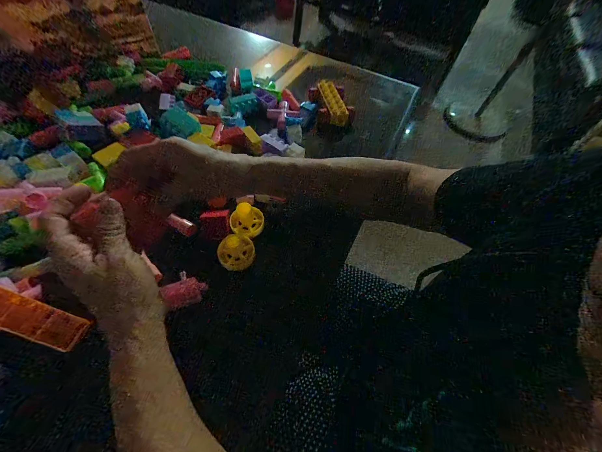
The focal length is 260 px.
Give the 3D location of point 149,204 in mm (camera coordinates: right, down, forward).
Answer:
(-180, -26, 308)

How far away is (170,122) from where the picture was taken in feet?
1.27

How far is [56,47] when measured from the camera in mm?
478

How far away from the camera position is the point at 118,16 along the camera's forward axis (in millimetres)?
503

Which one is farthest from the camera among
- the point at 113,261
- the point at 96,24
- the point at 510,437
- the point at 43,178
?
the point at 96,24

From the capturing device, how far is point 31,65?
1.521 ft

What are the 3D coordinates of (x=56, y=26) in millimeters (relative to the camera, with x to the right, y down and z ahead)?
(-442, -360, 469)

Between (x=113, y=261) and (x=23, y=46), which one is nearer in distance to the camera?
(x=113, y=261)

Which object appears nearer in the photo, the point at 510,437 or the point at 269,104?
the point at 510,437

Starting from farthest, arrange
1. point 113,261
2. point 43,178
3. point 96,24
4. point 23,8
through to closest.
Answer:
1. point 96,24
2. point 23,8
3. point 43,178
4. point 113,261

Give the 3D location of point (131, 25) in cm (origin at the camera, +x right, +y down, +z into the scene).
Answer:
(-34.1, -40.3, 52.1)

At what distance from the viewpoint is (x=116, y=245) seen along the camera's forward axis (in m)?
0.21

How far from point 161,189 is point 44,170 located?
0.19m

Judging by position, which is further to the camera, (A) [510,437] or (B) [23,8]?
(B) [23,8]

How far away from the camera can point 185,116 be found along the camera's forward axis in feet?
1.29

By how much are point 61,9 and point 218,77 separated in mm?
286

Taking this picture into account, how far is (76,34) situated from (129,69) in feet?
0.32

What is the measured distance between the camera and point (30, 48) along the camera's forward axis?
1.503ft

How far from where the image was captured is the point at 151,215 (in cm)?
31.2

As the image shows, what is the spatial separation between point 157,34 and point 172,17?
5.0cm

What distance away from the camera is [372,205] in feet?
1.07

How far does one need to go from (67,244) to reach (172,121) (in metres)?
0.25

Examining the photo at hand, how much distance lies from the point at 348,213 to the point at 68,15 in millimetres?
621
